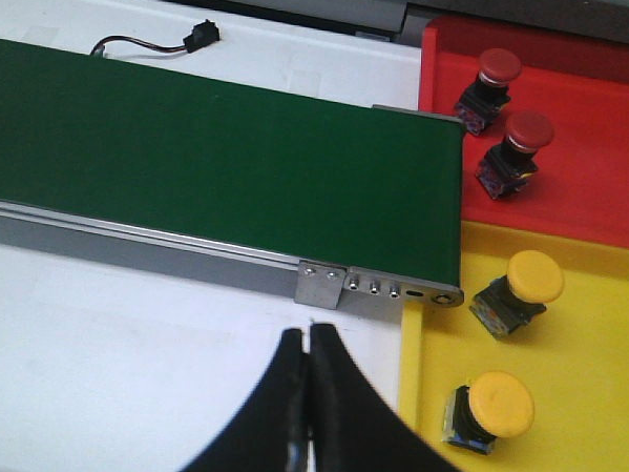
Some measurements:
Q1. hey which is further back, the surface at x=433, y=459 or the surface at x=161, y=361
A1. surface at x=161, y=361

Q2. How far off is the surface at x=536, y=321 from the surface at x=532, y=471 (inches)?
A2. 4.4

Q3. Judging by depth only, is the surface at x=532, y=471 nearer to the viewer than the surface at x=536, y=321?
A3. Yes

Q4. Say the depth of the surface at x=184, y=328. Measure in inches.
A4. 15.5

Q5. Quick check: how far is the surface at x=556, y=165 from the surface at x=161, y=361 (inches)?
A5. 15.6

